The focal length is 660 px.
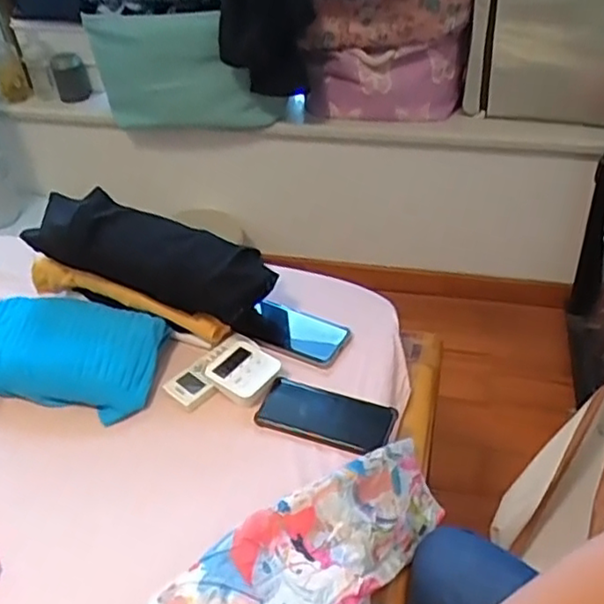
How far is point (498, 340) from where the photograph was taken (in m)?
1.621

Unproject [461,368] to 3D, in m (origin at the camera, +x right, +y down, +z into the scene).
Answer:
(0.385, 0.160, 1.567)

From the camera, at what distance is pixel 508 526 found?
1.150m

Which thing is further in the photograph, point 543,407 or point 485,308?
point 485,308

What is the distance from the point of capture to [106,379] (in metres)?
0.842

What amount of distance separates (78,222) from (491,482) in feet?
3.007

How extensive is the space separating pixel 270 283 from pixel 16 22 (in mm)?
1260

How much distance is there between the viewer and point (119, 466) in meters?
0.787

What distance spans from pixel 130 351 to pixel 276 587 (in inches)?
15.41

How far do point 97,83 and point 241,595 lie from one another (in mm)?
1532

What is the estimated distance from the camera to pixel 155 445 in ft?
2.625

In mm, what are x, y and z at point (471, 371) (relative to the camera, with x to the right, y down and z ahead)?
(405, 167, 1553)

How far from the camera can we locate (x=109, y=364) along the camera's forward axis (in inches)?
33.58

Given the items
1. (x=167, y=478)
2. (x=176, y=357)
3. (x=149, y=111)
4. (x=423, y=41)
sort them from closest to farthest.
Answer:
(x=167, y=478) < (x=176, y=357) < (x=423, y=41) < (x=149, y=111)

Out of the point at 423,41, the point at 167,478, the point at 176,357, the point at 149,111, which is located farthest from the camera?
the point at 149,111

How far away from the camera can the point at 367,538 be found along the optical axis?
2.170 feet

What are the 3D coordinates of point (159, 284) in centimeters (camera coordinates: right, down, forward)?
(-19.4, -2.3, 90.7)

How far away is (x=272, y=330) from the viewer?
932 mm

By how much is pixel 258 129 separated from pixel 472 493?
0.977 meters

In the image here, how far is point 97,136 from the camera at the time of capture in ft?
5.771

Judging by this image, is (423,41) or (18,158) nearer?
(423,41)

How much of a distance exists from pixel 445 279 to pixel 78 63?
1.086 metres

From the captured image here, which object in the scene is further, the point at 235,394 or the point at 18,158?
the point at 18,158
